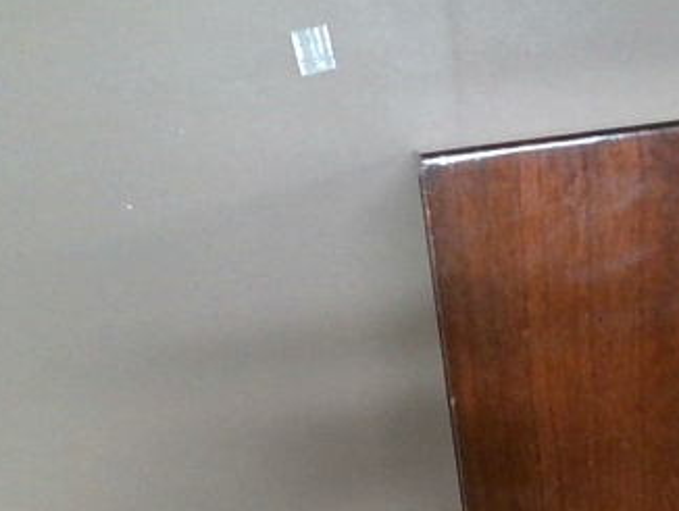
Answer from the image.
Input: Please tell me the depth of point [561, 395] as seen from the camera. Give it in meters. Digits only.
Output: 0.36
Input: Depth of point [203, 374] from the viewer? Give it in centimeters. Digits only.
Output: 58
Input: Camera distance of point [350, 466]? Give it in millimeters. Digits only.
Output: 584
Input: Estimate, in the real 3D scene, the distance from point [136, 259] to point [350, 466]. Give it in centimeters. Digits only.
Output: 21
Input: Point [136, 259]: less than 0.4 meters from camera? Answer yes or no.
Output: no
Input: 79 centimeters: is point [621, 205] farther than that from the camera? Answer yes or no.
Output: no
